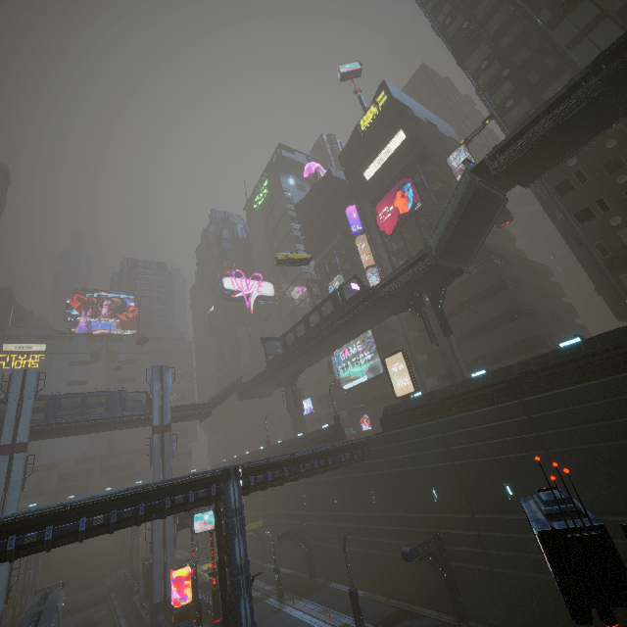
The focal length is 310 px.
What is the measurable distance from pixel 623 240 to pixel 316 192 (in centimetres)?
4388

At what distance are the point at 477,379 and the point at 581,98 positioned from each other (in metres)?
17.6

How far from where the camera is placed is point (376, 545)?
87.4 ft

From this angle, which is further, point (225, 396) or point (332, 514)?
point (225, 396)

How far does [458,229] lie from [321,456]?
67.8ft

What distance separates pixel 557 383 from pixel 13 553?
93.7ft

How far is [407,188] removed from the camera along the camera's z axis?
37812 mm

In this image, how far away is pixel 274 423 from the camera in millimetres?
77812

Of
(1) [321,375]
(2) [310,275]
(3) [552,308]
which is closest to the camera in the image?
(3) [552,308]

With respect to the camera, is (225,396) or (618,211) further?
(225,396)

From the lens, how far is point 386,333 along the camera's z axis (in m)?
41.9

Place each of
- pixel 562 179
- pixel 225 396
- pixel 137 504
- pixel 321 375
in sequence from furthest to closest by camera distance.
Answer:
pixel 321 375 → pixel 225 396 → pixel 562 179 → pixel 137 504

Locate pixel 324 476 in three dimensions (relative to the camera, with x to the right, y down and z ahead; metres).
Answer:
(1.18, 17.12, 32.91)

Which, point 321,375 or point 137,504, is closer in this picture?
point 137,504

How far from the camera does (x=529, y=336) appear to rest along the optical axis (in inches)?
1134

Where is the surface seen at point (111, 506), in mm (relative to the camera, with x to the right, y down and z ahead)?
(-10910, 10434, 16906)

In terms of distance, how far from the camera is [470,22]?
3325 cm

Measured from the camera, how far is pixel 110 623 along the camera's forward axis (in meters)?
36.9

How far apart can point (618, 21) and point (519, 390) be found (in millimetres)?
29899

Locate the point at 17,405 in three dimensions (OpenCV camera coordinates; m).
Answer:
(-32.35, 10.00, 34.22)

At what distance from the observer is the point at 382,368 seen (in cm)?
4103

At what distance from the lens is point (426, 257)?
83.8 feet

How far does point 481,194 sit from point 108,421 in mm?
46635
